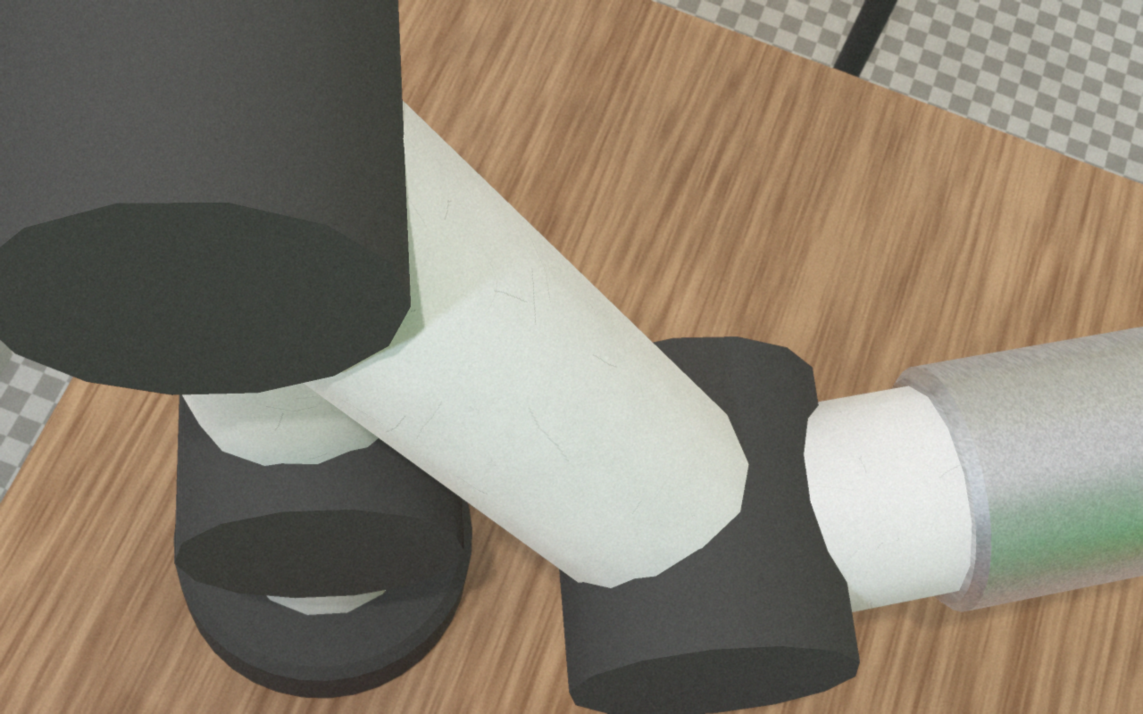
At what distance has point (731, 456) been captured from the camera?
399mm

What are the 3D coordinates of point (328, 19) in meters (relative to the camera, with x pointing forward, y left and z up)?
(0.283, 0.045, 0.063)

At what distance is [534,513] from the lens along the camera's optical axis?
37.0cm

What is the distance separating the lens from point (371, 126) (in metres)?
0.285

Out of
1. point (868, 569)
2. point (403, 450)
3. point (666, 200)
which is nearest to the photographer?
point (403, 450)

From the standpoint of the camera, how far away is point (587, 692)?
0.415m

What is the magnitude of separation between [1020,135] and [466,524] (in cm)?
135.7

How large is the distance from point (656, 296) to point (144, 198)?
40.2 cm

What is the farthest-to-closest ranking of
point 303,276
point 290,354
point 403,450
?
point 403,450 → point 290,354 → point 303,276

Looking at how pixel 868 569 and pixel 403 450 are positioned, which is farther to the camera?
pixel 868 569

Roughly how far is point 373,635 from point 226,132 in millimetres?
300

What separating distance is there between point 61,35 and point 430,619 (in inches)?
12.02

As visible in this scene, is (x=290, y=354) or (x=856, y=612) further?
(x=856, y=612)

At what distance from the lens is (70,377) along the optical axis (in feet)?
4.841

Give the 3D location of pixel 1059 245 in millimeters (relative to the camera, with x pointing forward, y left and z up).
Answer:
(677, -217, 49)

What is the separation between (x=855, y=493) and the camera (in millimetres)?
413

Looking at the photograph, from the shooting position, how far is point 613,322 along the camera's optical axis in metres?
0.366

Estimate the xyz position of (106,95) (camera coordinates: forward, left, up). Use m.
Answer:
(0.262, 0.080, 0.045)

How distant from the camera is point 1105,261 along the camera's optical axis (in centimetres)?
67.7

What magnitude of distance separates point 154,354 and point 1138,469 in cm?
26.7

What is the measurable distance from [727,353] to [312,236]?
0.580 ft

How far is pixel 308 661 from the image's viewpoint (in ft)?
1.710
